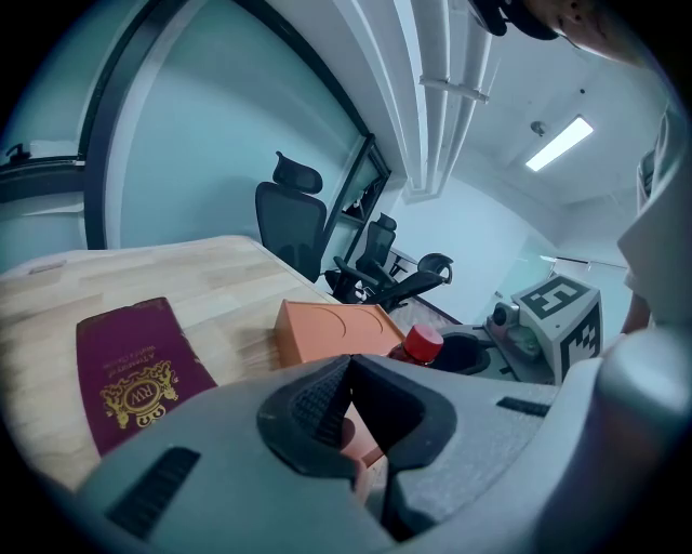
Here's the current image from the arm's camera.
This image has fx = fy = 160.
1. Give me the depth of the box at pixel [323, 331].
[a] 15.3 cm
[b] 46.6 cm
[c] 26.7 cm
[c] 26.7 cm
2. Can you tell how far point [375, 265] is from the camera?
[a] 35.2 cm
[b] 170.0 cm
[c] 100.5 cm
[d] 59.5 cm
[b] 170.0 cm
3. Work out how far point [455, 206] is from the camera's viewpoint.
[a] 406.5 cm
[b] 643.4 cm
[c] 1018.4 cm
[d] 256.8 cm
[d] 256.8 cm
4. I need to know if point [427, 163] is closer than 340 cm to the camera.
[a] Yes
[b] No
[a] Yes
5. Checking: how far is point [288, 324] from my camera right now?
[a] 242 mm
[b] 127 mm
[a] 242 mm
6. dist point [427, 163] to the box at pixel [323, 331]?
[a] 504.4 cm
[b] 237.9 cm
[b] 237.9 cm
